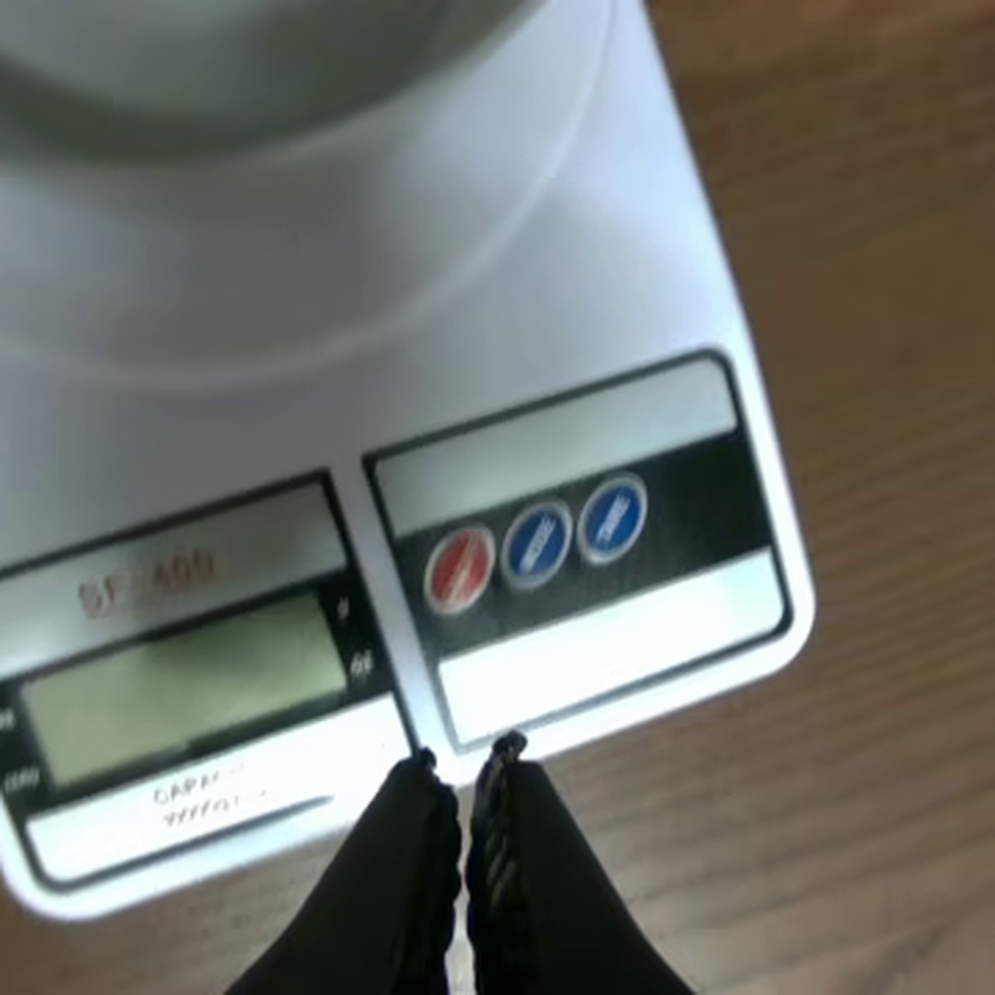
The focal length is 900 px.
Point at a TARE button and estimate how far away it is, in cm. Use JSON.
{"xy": [537, 540], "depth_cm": 16.0}
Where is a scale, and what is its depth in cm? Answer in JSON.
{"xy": [310, 451], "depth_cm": 15.3}
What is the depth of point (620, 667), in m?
0.164
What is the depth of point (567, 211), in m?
0.158
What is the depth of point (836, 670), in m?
0.186
